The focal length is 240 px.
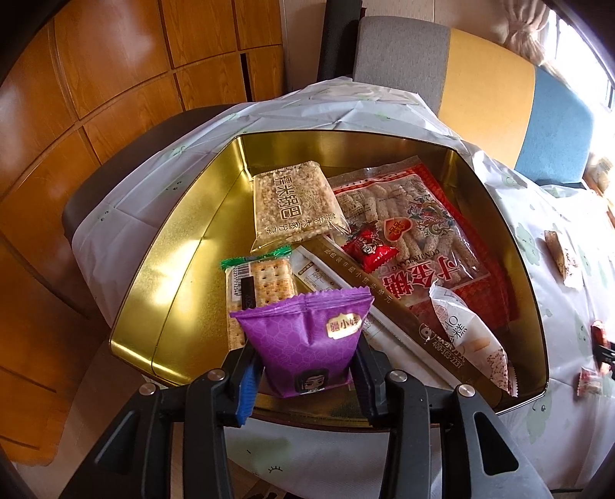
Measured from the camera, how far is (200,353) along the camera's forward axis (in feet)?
0.509

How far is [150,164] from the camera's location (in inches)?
13.95

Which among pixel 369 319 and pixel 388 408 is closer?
pixel 388 408

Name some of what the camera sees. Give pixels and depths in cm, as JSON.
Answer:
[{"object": "gold metal tin", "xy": [173, 276], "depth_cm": 17.9}]

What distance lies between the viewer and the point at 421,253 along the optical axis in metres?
0.170

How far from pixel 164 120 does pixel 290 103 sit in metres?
0.507

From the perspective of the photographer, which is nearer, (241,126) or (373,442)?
(373,442)

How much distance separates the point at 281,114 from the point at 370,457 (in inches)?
21.35

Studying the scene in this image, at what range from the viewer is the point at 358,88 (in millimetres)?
589

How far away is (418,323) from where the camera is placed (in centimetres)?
13.1

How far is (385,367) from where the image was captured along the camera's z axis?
3.31 inches

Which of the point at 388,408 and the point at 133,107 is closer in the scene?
the point at 388,408

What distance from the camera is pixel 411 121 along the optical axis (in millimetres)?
388

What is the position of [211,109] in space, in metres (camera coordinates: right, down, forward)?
(-0.274, -0.461, 0.534)

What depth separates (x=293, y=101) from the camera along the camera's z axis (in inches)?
19.07

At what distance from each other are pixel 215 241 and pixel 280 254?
3.07 inches

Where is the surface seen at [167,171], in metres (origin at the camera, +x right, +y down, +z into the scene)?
(-0.232, -0.162, 0.323)

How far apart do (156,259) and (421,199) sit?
0.233 meters
